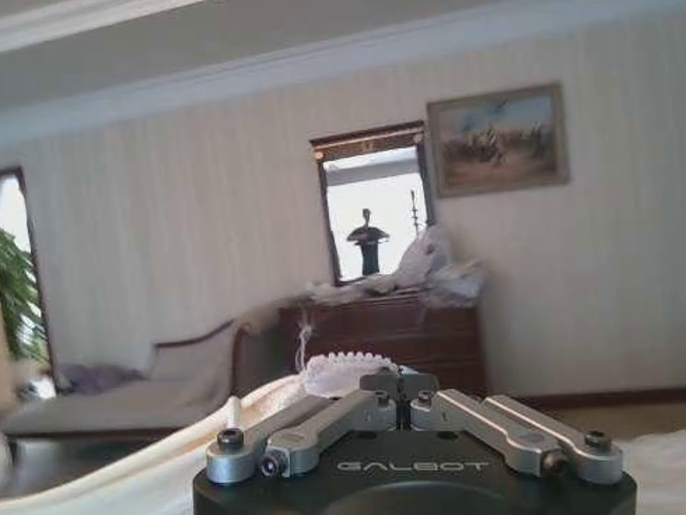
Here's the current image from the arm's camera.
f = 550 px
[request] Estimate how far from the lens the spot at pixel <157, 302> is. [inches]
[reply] 159.8
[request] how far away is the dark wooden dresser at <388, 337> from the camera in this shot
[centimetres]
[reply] 311.2
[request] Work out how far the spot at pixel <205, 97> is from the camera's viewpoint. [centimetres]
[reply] 381.4
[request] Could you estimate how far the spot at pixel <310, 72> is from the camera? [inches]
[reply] 141.9
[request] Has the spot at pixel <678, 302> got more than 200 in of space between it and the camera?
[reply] No
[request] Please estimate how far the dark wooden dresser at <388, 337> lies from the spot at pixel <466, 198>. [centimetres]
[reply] 101.9
